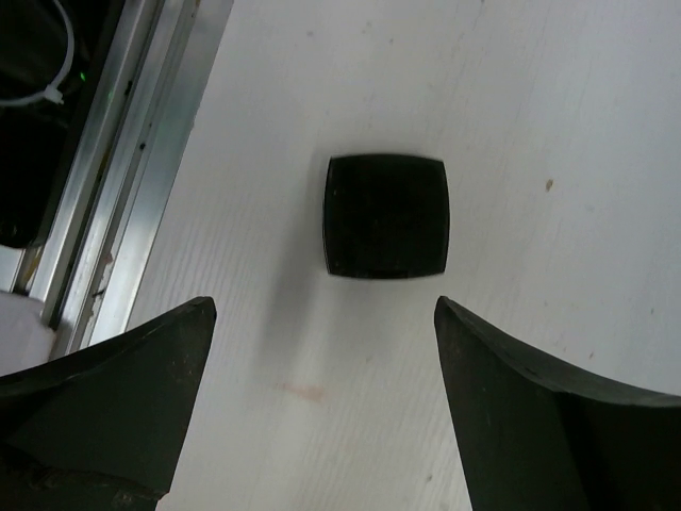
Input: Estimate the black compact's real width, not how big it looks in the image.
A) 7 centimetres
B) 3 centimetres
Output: A)
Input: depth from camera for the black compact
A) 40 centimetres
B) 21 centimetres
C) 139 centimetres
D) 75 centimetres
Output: B)
